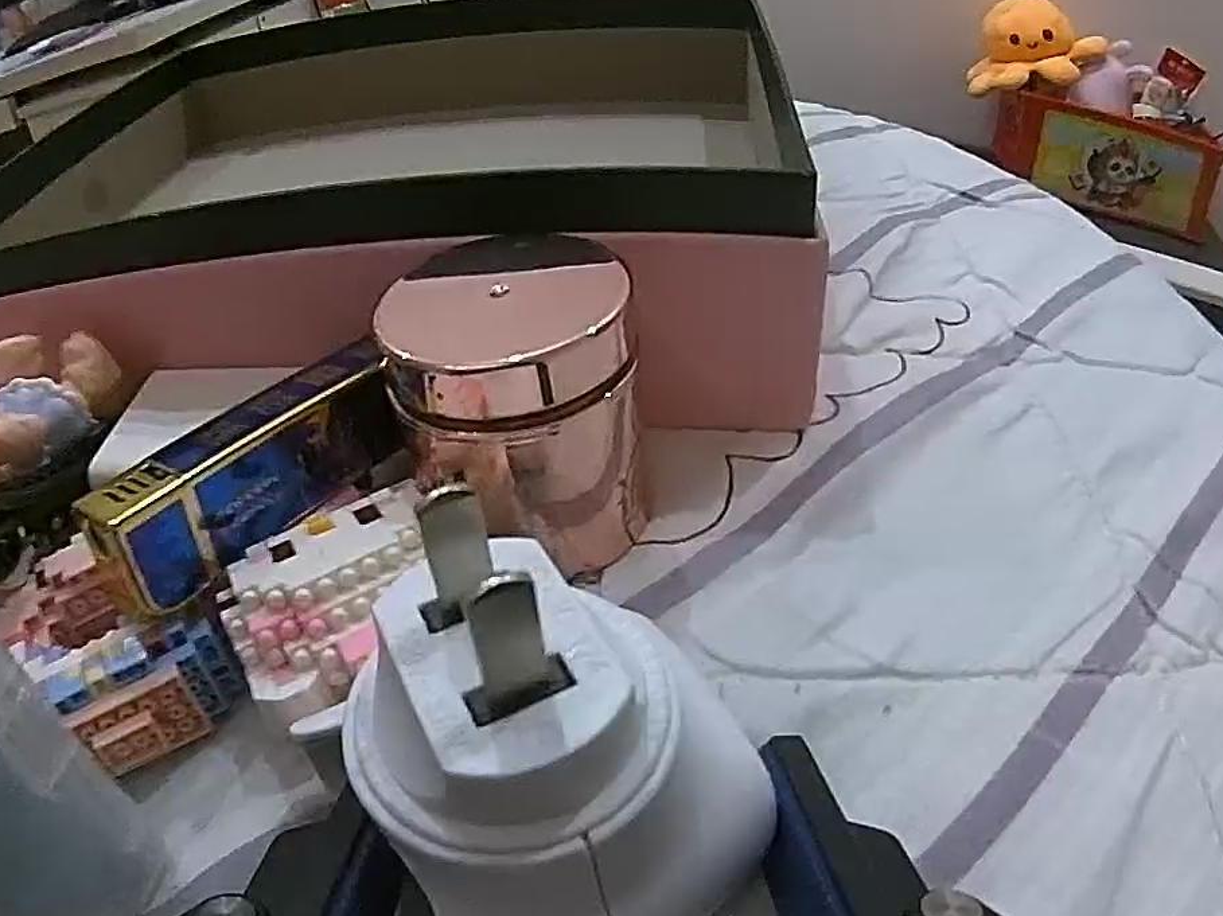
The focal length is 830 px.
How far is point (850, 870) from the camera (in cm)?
9.0
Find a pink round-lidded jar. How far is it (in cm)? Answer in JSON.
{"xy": [510, 347], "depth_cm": 12.5}
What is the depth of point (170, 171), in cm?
33.7
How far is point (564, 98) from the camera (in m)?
0.334
